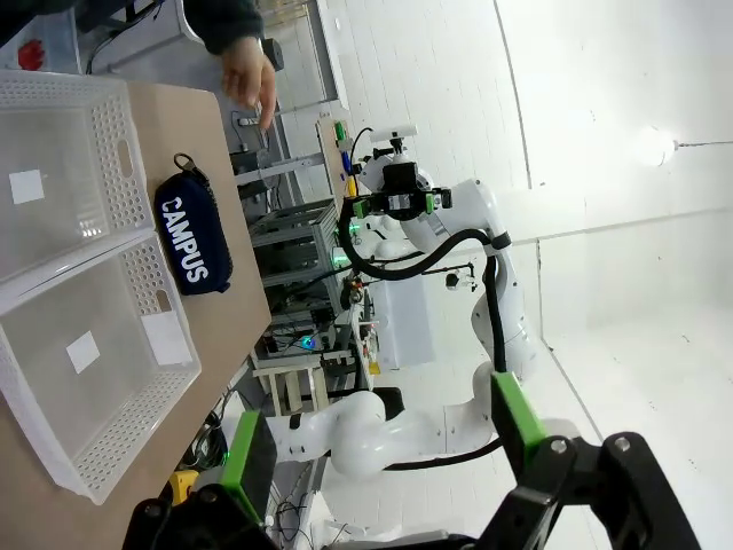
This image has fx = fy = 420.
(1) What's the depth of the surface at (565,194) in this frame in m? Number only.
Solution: 3.28
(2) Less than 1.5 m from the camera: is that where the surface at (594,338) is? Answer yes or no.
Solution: No
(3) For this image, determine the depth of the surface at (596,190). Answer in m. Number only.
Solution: 3.23
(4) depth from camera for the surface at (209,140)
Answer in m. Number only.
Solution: 0.82
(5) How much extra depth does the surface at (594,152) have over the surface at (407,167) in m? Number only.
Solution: 2.50
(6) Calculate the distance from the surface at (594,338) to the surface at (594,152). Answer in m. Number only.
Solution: 1.67
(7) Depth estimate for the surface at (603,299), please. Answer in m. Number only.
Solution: 3.48
